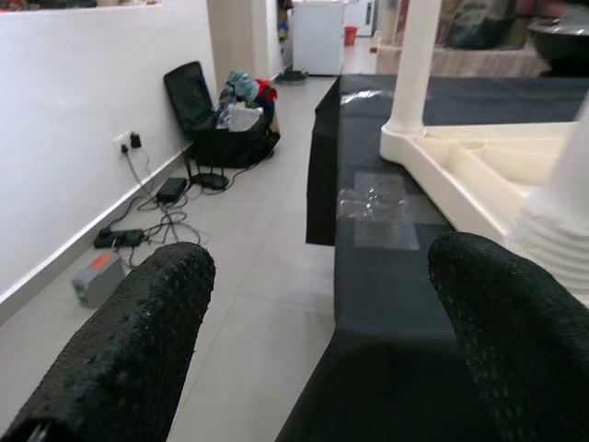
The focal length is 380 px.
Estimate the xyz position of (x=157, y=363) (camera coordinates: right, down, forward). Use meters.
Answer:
(-0.025, 0.026, 0.067)

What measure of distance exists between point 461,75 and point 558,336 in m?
1.430

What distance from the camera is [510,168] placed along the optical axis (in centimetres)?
43.4

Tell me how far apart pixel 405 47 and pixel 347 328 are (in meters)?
0.352

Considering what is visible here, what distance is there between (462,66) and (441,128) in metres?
0.965

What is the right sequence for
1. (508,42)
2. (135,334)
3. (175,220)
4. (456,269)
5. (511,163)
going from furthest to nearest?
(175,220) > (508,42) > (511,163) > (456,269) > (135,334)

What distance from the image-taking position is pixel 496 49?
1.265 m

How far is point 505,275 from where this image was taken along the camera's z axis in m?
0.074

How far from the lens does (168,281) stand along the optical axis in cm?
7.7

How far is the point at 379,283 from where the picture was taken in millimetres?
292

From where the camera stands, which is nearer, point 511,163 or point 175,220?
point 511,163

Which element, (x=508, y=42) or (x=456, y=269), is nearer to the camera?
(x=456, y=269)

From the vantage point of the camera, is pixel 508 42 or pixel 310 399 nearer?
pixel 310 399

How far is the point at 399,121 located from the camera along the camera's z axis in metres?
0.475

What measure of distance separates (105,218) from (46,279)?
329 mm

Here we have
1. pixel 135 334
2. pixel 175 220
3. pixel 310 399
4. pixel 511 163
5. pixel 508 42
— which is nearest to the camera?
pixel 135 334

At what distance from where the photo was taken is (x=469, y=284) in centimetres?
8.2

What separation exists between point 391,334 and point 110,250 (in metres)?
1.419

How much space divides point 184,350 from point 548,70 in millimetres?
1420

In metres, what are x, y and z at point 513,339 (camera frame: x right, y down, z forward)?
(0.040, 0.022, 0.069)

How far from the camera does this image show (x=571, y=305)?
0.210 ft

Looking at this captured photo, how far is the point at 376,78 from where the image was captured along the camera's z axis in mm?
880

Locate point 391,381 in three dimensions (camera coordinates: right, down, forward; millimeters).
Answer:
(62, 107, 246)
